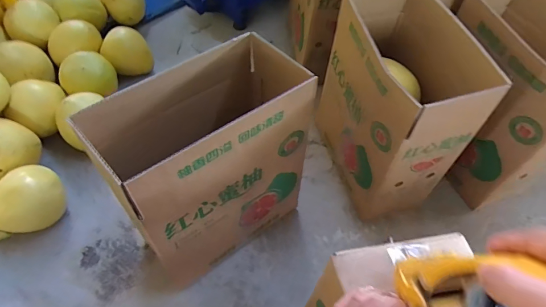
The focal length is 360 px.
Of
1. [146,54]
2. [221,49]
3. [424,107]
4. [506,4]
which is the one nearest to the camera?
[424,107]

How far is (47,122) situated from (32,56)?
23.4 centimetres

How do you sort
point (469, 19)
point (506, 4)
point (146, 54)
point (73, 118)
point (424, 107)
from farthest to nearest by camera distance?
point (146, 54) > point (506, 4) > point (469, 19) > point (424, 107) > point (73, 118)

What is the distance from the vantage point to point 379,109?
0.60m

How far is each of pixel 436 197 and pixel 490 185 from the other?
0.378 feet

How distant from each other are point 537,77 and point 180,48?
2.998ft

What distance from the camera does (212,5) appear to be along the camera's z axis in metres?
1.18

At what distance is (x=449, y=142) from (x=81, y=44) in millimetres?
962

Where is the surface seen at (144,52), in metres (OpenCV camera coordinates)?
(-0.357, -0.281, 1.002)

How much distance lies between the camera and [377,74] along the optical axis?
0.58 meters

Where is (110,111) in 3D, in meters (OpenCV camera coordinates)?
(-0.225, -0.058, 0.500)

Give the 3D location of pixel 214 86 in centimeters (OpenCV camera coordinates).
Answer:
(-10.0, -11.4, 62.1)

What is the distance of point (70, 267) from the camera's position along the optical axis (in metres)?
0.73

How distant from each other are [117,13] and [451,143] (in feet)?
3.21

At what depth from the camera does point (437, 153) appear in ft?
2.12

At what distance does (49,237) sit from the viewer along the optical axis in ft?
2.51

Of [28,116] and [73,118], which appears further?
[28,116]

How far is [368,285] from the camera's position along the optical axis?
37.0cm

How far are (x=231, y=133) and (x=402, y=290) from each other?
0.903 ft

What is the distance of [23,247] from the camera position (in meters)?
0.76

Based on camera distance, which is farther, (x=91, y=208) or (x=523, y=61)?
(x=91, y=208)

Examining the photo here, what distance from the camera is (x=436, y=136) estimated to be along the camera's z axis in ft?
1.95

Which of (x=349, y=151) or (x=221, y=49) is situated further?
(x=349, y=151)
